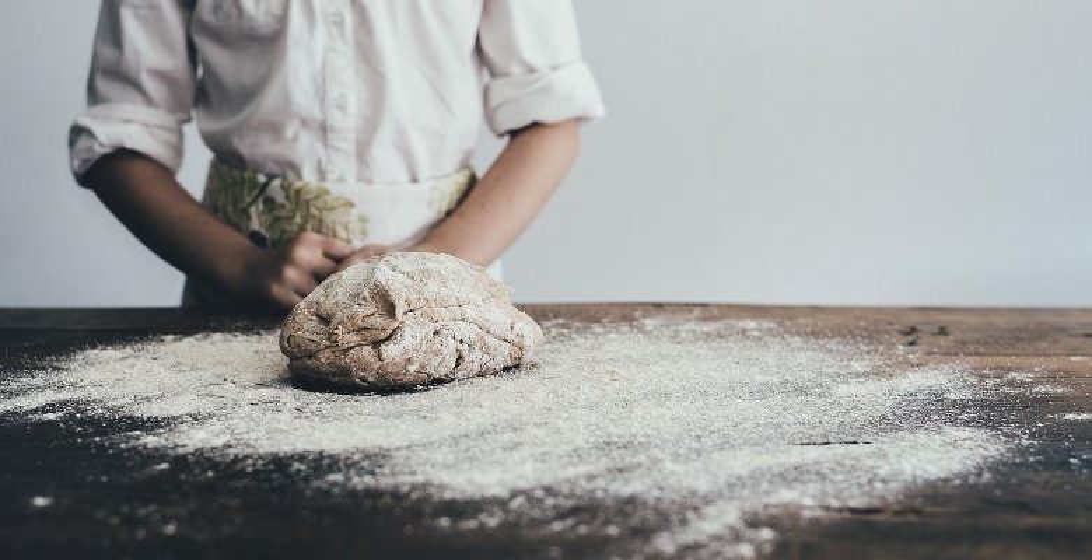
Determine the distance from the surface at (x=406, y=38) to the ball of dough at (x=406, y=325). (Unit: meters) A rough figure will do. 0.60 meters
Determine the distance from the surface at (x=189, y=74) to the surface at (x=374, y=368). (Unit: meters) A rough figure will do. 0.74 meters
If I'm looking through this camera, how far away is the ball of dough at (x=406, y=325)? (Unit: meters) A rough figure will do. 1.60 meters
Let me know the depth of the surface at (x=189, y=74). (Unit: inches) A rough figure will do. 85 inches
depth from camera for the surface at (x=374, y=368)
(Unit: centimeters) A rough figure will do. 158 centimeters
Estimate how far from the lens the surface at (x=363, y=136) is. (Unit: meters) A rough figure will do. 2.07 meters
